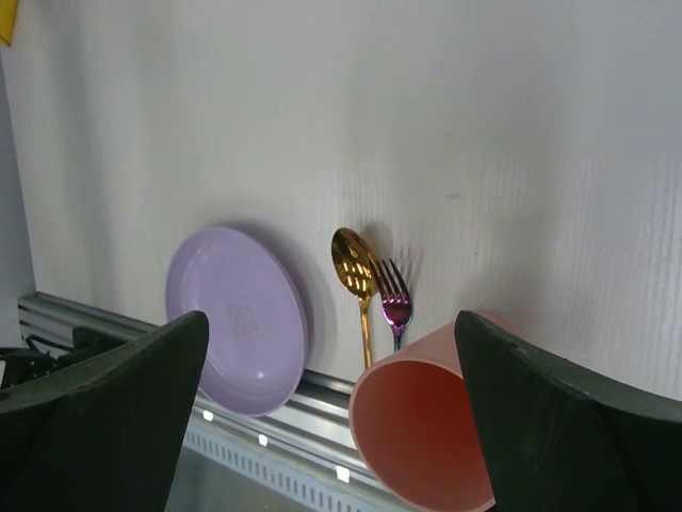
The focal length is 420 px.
Query: If the camera image were accidentally flipped horizontally once, which side of the gripper would the cup be on, right or left?
Result: left
Query: Swiping the cup toward the gripper: left or right, from the camera's view?
Result: left
